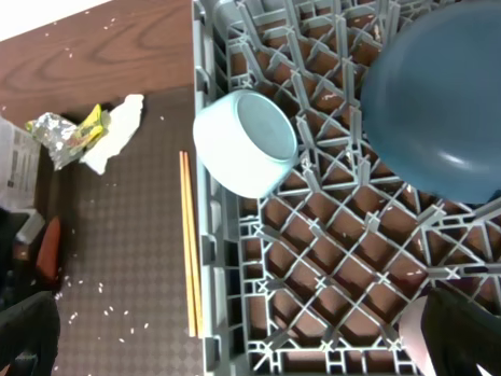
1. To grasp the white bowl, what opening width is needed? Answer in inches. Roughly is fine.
4 inches
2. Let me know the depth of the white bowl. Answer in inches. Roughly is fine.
13 inches
